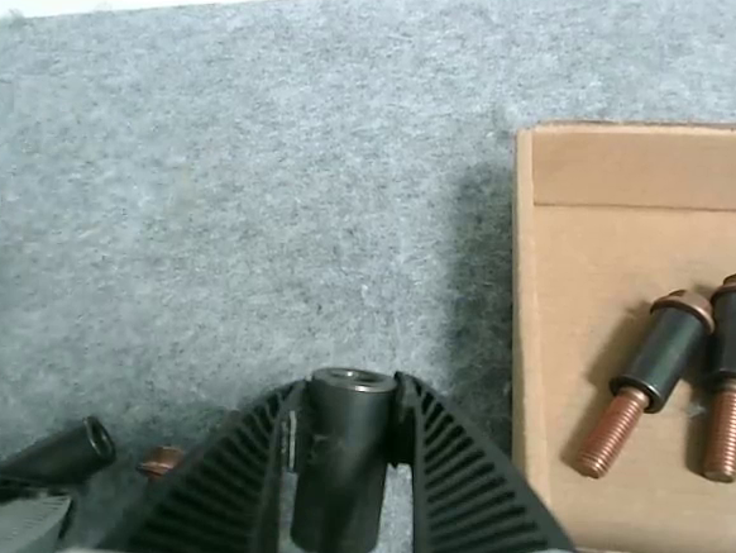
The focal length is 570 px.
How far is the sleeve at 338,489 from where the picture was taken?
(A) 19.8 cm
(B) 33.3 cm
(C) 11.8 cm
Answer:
C
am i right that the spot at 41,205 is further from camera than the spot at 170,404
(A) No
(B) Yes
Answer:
B
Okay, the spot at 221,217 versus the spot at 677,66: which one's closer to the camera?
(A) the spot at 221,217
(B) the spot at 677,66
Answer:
A
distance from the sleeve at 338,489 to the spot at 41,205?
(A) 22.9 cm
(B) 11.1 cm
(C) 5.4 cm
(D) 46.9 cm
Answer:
A
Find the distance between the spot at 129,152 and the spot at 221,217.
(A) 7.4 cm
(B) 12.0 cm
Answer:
A
